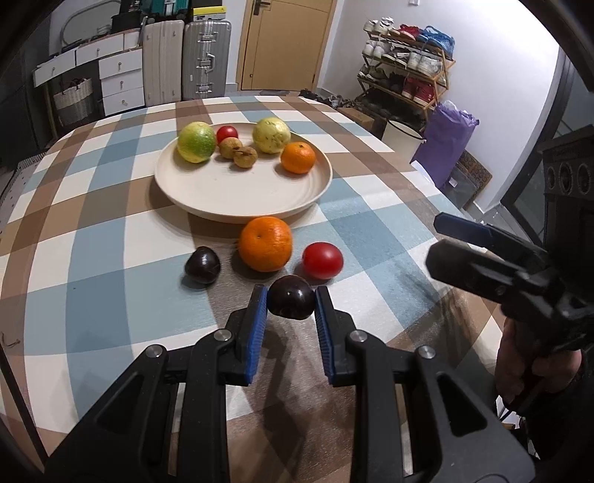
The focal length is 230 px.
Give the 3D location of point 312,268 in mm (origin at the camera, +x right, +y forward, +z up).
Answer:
(16, 165, -26)

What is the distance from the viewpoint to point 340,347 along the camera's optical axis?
75 millimetres

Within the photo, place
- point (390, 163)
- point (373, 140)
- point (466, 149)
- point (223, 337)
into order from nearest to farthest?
point (223, 337) → point (390, 163) → point (373, 140) → point (466, 149)

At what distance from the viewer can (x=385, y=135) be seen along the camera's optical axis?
118.3 centimetres

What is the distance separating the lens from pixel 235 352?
74 mm

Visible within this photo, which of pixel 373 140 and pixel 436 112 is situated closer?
pixel 373 140

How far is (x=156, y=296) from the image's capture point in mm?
142

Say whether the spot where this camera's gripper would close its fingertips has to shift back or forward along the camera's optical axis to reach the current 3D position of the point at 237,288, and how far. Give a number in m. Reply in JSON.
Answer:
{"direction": "forward", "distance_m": 0.031}

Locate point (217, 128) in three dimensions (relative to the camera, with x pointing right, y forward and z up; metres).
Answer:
(-0.102, 0.285, 0.146)

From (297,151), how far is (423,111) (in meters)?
1.39

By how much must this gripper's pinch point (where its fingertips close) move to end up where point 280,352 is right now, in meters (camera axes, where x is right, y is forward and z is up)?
(-0.006, 0.005, -0.044)

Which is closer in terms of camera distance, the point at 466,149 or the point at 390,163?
the point at 390,163

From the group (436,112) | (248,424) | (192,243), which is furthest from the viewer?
(436,112)

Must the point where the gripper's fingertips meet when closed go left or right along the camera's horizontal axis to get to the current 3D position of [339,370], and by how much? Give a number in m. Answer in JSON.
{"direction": "right", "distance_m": 0.017}

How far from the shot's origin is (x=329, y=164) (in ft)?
0.82

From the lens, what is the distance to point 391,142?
3.798ft

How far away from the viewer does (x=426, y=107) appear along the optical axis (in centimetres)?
108.6

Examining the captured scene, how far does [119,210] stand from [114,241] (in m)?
0.04

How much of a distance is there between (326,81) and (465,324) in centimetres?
270.6

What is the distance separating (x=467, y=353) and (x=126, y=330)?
290 millimetres

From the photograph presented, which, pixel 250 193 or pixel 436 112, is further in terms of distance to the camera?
pixel 436 112

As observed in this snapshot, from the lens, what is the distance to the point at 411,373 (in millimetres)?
60

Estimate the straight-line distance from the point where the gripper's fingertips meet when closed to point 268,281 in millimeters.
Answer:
44

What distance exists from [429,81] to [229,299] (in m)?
1.59

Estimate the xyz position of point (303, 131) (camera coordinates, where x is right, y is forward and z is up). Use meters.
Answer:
(0.022, 0.376, 0.178)

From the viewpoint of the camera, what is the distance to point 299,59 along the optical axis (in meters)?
1.92

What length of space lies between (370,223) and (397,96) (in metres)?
1.47
